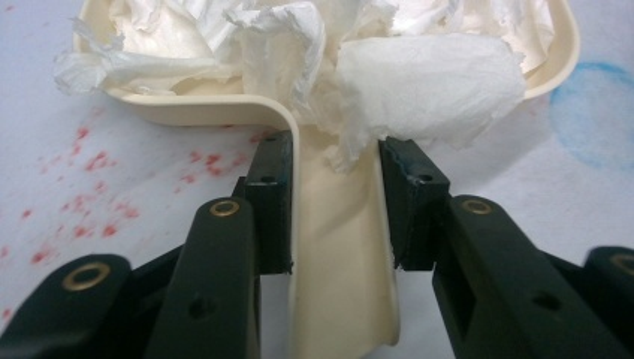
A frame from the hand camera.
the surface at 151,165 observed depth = 122 mm
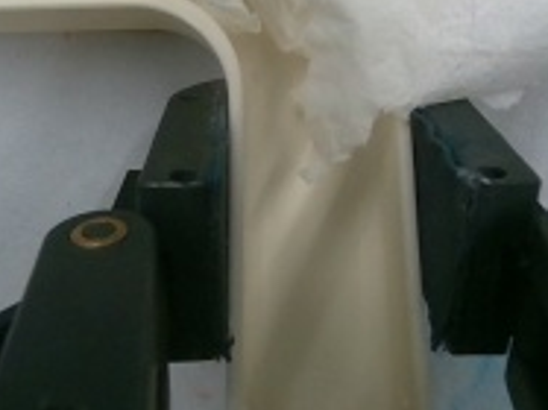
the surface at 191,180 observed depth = 69 mm
